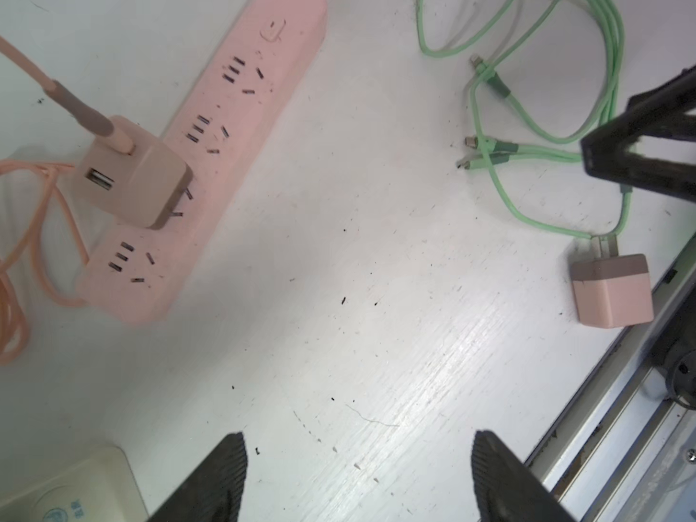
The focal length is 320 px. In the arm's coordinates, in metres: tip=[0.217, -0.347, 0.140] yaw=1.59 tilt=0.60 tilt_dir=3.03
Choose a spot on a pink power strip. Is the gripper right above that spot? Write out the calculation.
Pink power strip: at (140, 266)
Going straight down, the gripper lands at: (345, 369)
Gap right in the image ≈ -0.121 m
Gap up in the image ≈ 0.062 m
Image right, in the arm's axes = (cos(yaw), sin(yaw)) = (cos(1.59), sin(1.59)) = (-0.019, 1.000)
Image up, in the arm's axes = (-sin(yaw), cos(yaw)) = (-1.000, -0.019)
Move = gap right × image right + gap up × image up = -0.121 × (-0.019, 1.000) + 0.062 × (-1.000, -0.019) = (-0.060, -0.122) m
Target = tip + move = (0.217, -0.347) + (-0.060, -0.122) = (0.157, -0.469) m
Length of the move = √((-0.060)² + (-0.122)²) = 0.136 m
Lined up (within 0.02 m)? 0.136 ≥ 0.02, so no
